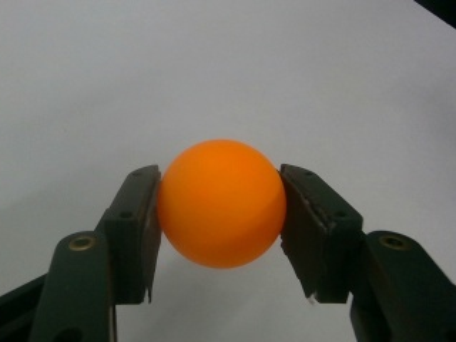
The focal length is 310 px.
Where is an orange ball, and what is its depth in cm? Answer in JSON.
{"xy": [221, 195], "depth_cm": 7.2}
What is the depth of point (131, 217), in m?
0.07
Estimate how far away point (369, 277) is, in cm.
6.2
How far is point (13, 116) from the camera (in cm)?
18.1
